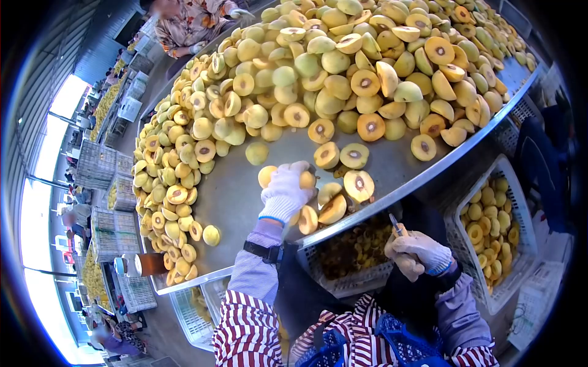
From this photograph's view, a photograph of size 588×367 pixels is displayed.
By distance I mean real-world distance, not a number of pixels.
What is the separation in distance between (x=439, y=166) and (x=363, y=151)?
7.06 inches

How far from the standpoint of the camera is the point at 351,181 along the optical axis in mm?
383

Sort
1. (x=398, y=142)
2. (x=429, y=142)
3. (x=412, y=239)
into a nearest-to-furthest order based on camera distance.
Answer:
(x=412, y=239), (x=429, y=142), (x=398, y=142)

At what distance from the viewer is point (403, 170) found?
38.5cm

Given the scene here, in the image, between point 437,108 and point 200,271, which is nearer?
point 437,108

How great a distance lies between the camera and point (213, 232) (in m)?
0.522

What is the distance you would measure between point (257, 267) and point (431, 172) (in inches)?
15.19

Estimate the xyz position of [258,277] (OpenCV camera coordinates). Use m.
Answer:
(-0.061, 0.168, 0.292)

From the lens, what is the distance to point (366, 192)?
14.65 inches

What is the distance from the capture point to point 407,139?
39.1 cm

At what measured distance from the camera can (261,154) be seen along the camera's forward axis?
1.678 feet

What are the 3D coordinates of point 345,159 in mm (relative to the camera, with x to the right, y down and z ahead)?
(114, -46, 400)

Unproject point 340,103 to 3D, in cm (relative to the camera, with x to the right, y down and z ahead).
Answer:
(11.1, -18.1, 41.0)

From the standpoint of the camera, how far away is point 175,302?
2.469ft

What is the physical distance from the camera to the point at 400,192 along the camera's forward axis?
1.105 feet

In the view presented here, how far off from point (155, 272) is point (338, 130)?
91.0cm

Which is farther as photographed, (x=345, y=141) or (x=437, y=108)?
(x=345, y=141)

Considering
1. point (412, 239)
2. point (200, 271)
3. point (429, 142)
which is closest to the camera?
point (412, 239)

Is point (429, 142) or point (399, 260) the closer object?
point (399, 260)

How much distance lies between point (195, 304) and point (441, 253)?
1.227m

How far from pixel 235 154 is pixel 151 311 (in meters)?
2.087

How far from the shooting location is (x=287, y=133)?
51.2 centimetres

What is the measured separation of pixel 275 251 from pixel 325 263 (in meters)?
0.461
